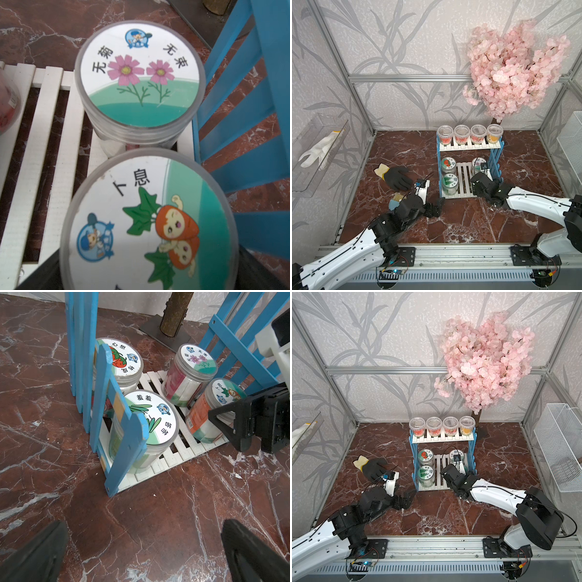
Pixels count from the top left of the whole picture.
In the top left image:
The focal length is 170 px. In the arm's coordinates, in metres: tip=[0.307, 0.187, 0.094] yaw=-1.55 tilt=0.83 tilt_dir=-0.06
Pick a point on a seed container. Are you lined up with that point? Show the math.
Seed container: at (147, 230)
Spot straight below the gripper: (151, 250)
Error right in the image ≈ -0.004 m
Error up in the image ≈ 0.010 m
Image right, in the arm's axes = (cos(yaw), sin(yaw)) = (cos(-1.55), sin(-1.55)) = (0.021, -1.000)
Image up, in the arm's axes = (-sin(yaw), cos(yaw)) = (1.000, 0.021)
Move = error right * image right + error up * image up = -0.004 * (0.021, -1.000) + 0.010 * (1.000, 0.021) = (0.010, 0.004) m
Goal = tip + move = (0.307, 0.187) + (0.010, 0.004) = (0.317, 0.191) m
Distance to move = sqrt(0.010^2 + 0.004^2) = 0.011 m
Lined up (within 0.02 m)? 0.011 < 0.02, so yes
